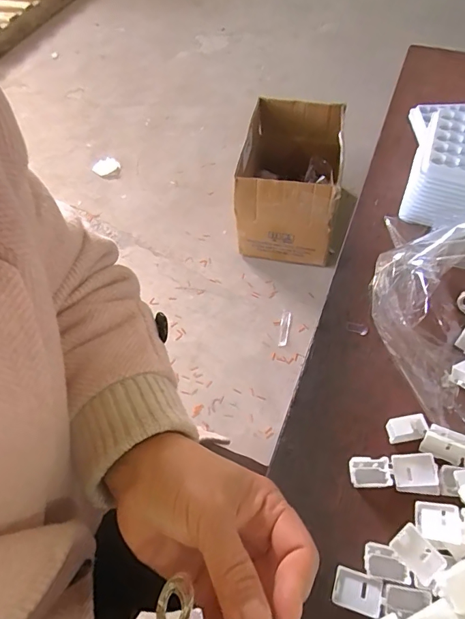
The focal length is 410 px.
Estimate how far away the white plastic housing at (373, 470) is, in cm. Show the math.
Edges: (348, 471), (391, 471)
True span ≈ 2.9 cm
Span in pixels = 391 − 348 = 43 px
Distance from the camera = focal length × true span ÷ span in pixels = 410 × 2.9 ÷ 43 = 27.7 cm
